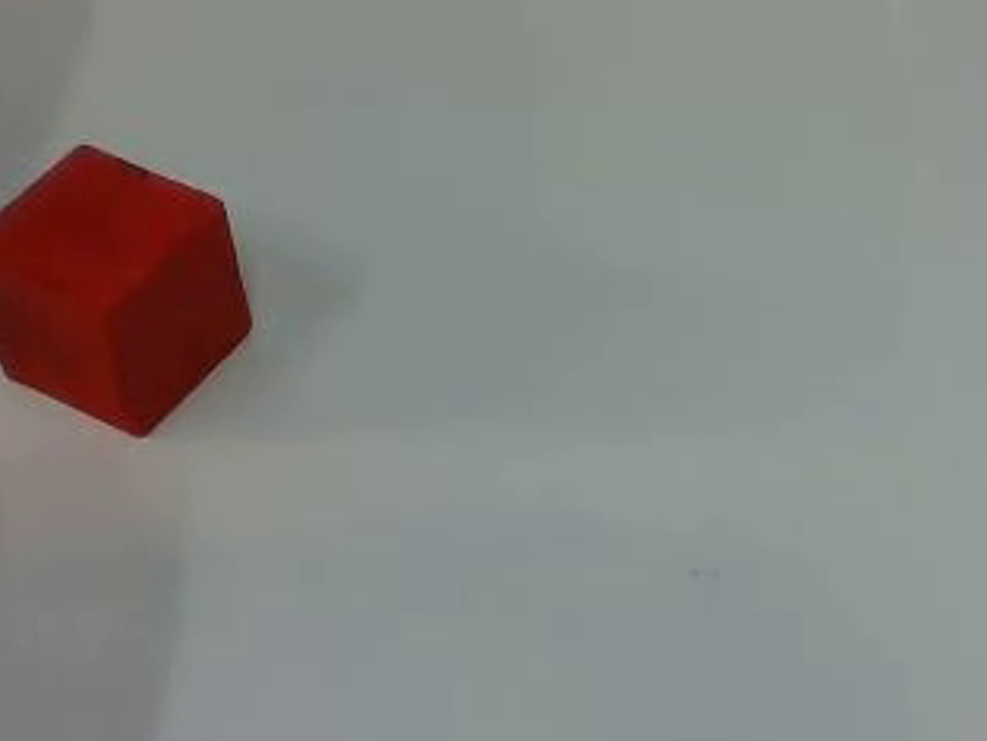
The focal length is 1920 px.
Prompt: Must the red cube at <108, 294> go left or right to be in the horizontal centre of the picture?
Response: right

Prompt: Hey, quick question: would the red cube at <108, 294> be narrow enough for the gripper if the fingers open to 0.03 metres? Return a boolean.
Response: false

